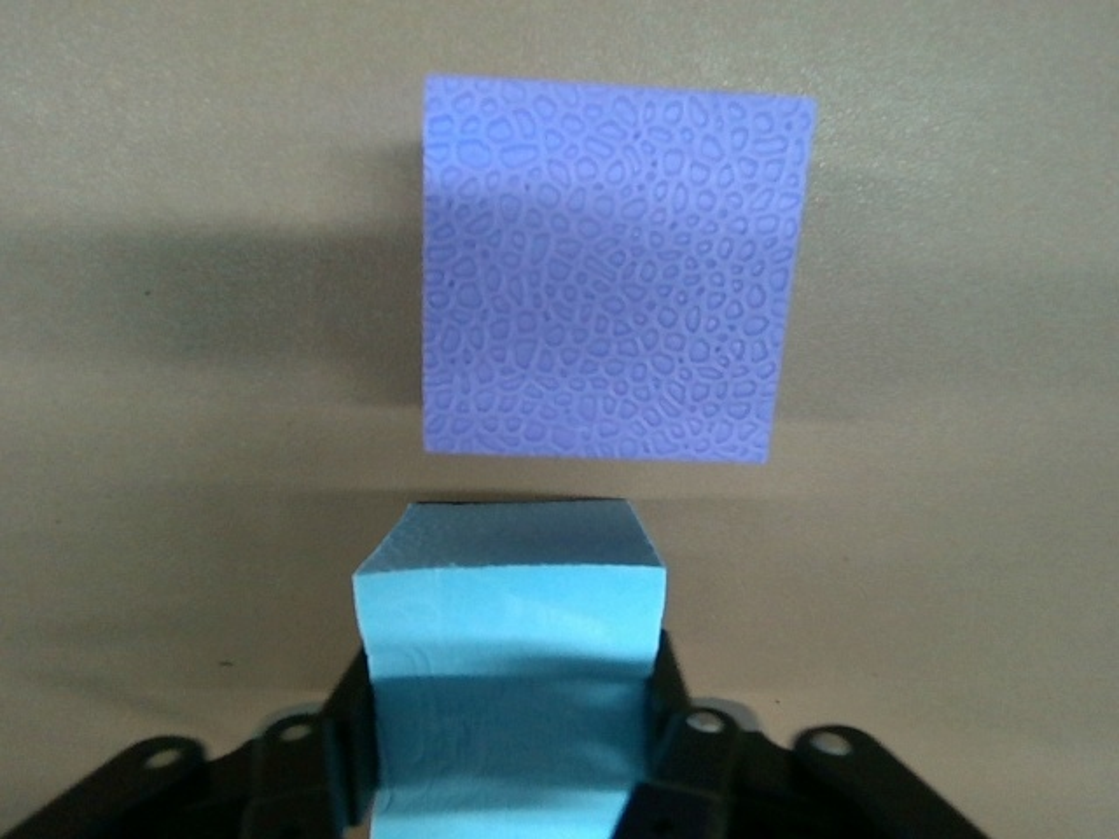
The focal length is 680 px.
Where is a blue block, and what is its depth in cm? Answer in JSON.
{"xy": [509, 672], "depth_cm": 12.9}
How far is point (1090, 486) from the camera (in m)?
0.186
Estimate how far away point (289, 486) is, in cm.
17.7
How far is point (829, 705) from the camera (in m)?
0.204
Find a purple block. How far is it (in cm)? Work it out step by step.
Position in the image: (612, 292)
Opposite edges: (607, 459), (620, 86)
Size in pixels = sqrt((620 - 607)^2 + (459 - 86)^2) = 373 px
Real size: about 5.7 cm
Depth = focal length * real size / size in pixels = 680 * 5.7 / 373 = 10.4 cm
